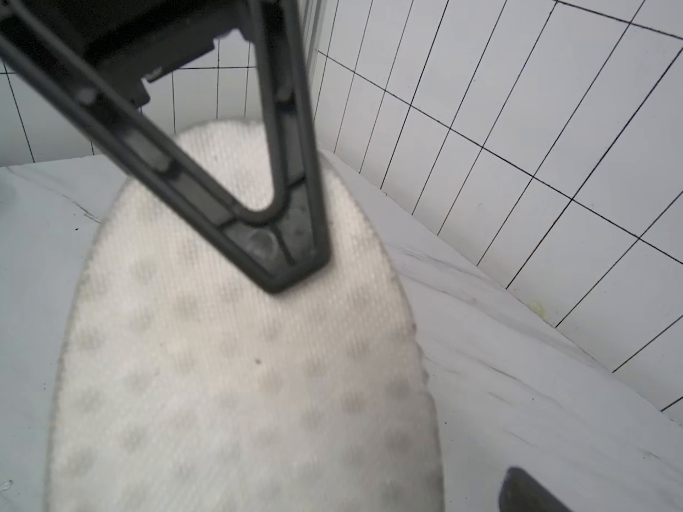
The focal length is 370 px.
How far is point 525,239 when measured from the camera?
1.709ft

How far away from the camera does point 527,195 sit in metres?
0.509

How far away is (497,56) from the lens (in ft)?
1.639

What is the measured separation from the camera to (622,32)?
41.1 cm

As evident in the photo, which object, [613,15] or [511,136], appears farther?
[511,136]

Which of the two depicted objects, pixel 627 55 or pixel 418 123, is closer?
pixel 627 55

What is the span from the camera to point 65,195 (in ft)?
1.481

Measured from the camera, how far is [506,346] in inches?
18.44

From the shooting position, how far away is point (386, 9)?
0.591 metres

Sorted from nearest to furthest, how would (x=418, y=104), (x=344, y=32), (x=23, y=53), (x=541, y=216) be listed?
(x=23, y=53)
(x=541, y=216)
(x=418, y=104)
(x=344, y=32)

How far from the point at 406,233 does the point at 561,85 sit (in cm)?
25.5

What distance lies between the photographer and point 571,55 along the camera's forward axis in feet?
1.462

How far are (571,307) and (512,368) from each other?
0.415 ft

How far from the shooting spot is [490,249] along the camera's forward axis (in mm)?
557

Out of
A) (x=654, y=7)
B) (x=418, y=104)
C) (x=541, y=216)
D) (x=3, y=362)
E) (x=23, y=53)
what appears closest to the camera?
(x=23, y=53)

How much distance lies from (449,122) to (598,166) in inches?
7.68

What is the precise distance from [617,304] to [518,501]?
471 mm

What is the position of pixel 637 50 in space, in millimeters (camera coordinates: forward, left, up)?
(406, -292, 188)

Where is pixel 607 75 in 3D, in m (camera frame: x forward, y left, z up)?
(0.427, -0.279, 0.175)

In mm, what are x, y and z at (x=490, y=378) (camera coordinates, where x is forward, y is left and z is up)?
(420, -164, -129)

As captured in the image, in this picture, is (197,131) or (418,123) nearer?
(197,131)

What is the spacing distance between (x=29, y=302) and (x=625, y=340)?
65.2 centimetres

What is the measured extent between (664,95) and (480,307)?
272 millimetres
